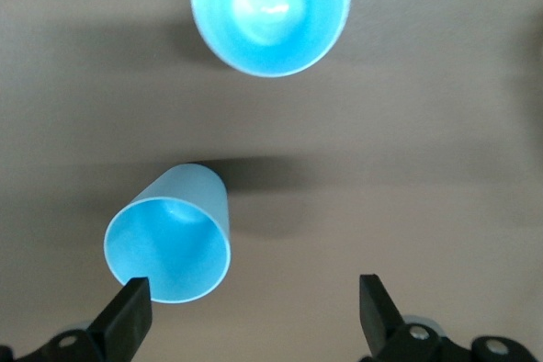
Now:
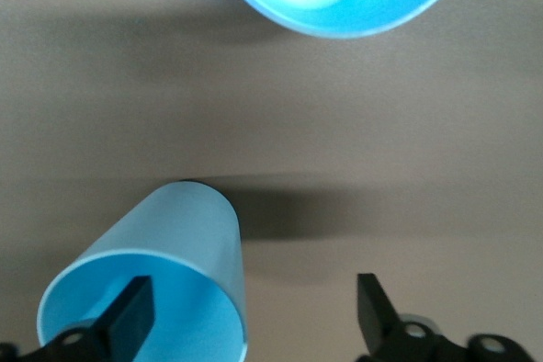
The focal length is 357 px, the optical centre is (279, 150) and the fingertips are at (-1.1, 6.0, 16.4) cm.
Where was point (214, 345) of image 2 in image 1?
[210, 265]
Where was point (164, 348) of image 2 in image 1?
[179, 271]
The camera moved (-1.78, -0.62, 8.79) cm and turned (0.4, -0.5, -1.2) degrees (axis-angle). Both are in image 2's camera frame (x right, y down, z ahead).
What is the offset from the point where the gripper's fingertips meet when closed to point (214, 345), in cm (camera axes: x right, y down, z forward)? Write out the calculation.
Match in image 1: (210, 265)
Lens distortion: small
Without the rotation = (210, 265) rotated by (-0.4, 0.5, 1.2) degrees = (211, 266)
Parallax in y = 266 - 345 = -79 px
Pixels from centre = 266 - 150 = 116 px
Depth = (focal length × move down - pixels from centre × move ahead) / parallax = (357 × (-0.62) - 116 × 8.79) / (-79) = (-221.34 - 1019.64) / (-79) = -1240.98 / (-79) = 15.7 cm
Right of the camera = (x - centre x) × depth / focal length = (214 - 279) × 15.7 / 357 = -2.9 cm
Down from the camera = (y - centre y) × depth / focal length = (345 - 150) × 15.7 / 357 = 8.6 cm
Offset = (right, down, depth) - fingertips = (-2.9, 8.6, 15.7) - (-1.1, 6.0, 16.4) = (-1.8, 2.6, -0.7) cm
Would the fingertips close on that exact spot? no
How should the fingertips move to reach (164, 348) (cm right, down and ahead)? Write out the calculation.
Match in image 1: (179, 271)
Lens distortion: small
Without the rotation = (179, 271) rotated by (-0.4, 0.5, 1.2) degrees = (180, 271)
Parallax in y = 271 - 348 = -77 px
Pixels from centre = 271 - 150 = 121 px
Depth = (focal length × move down - pixels from centre × move ahead) / parallax = (357 × (-0.62) - 121 × 8.79) / (-77) = (-221.34 - 1063.59) / (-77) = -1284.93 / (-77) = 16.7 cm
Right of the camera = (x - centre x) × depth / focal length = (164 - 279) × 16.7 / 357 = -5.4 cm
Down from the camera = (y - centre y) × depth / focal length = (348 - 150) × 16.7 / 357 = 9.3 cm
Offset = (right, down, depth) - fingertips = (-5.4, 9.3, 16.7) - (-1.1, 6.0, 16.4) = (-4.3, 3.3, 0.3) cm
Would the fingertips close on that exact spot? no
